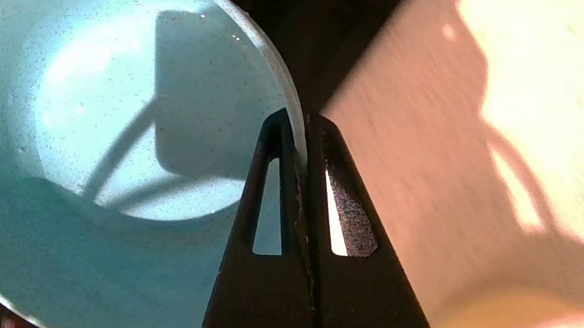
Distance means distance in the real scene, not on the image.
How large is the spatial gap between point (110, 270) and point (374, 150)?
0.14 m

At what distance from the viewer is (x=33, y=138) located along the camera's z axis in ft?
0.52

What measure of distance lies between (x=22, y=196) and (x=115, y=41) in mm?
67

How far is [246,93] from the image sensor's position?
0.522 ft

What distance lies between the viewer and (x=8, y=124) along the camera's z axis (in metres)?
0.15

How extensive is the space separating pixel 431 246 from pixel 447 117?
0.240ft

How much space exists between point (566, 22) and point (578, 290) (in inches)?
6.29

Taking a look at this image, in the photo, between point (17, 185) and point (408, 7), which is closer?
point (17, 185)

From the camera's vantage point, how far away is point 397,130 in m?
0.23

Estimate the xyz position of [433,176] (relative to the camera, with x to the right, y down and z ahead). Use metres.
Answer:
(0.076, 0.007, 0.245)

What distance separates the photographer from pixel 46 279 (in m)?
0.14

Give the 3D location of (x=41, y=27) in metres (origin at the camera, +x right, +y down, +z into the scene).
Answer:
(-0.087, -0.048, 0.142)

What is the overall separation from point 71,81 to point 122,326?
91 millimetres

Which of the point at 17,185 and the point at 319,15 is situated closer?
the point at 17,185

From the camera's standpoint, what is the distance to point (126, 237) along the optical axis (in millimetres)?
165

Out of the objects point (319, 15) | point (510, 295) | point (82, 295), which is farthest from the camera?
point (510, 295)

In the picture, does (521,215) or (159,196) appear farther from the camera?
(521,215)

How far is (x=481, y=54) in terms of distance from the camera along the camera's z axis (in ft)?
0.77

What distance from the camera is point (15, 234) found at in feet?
0.48

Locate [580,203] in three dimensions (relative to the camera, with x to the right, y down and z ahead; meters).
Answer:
(0.167, 0.022, 0.268)

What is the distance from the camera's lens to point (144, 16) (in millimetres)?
149

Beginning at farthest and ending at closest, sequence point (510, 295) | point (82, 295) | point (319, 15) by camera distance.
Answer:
point (510, 295)
point (319, 15)
point (82, 295)
